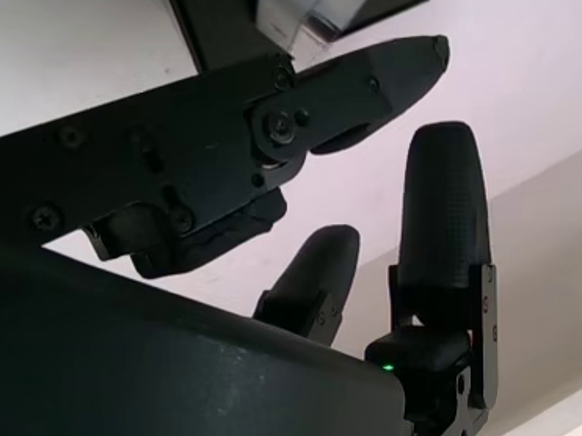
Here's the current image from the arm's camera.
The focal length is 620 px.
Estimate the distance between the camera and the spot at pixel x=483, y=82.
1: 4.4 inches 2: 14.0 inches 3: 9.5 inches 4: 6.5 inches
2

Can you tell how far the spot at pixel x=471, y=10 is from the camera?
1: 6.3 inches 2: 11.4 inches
2

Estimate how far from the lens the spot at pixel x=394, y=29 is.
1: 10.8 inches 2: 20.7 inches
1

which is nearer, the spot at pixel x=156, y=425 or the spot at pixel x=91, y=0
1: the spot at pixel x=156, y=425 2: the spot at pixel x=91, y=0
1

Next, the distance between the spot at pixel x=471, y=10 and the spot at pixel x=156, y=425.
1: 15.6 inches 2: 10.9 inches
2

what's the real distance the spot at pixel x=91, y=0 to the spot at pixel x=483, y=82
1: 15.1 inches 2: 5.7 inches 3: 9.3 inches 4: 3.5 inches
3

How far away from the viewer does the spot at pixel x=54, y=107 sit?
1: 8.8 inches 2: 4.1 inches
1

